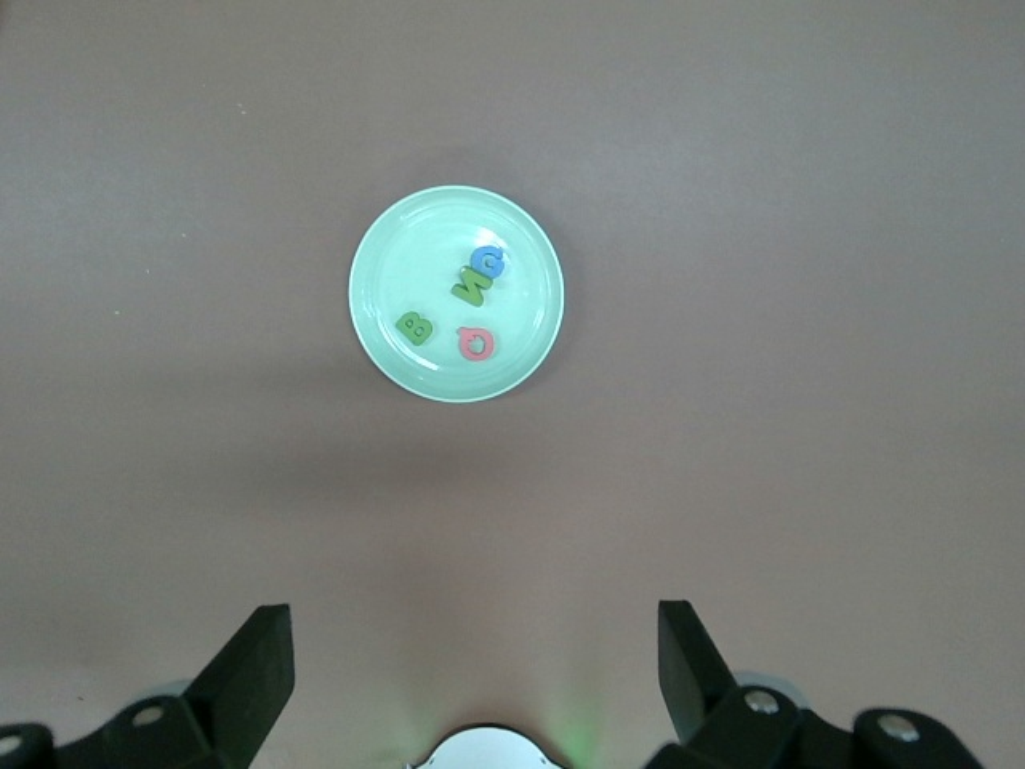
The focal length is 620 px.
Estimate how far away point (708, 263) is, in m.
0.58
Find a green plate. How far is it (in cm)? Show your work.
Position in the image: (457, 276)
Opposite edges: (456, 186), (456, 401)
Size in pixels = 401 - 186 = 215 px
Physical size ~ 19.8 cm
Distance from the camera = focal length * physical size / size in pixels = 620 * 19.8 / 215 = 57.1 cm
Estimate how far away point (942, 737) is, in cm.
9.3
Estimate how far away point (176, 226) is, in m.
0.58
